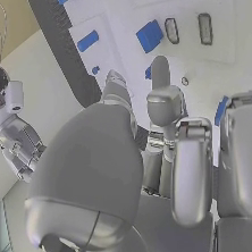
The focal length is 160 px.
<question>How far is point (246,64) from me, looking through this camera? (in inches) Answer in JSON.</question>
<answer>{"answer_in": 4.2}</answer>
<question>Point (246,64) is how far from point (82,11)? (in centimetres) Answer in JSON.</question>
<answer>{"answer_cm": 27.8}</answer>
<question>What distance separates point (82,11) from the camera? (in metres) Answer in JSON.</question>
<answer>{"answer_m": 0.257}</answer>
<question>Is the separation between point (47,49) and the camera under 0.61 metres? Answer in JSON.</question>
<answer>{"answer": false}</answer>
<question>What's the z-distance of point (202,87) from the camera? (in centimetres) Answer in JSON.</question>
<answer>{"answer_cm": 16.4}</answer>
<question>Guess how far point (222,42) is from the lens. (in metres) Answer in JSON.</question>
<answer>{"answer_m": 0.109}</answer>
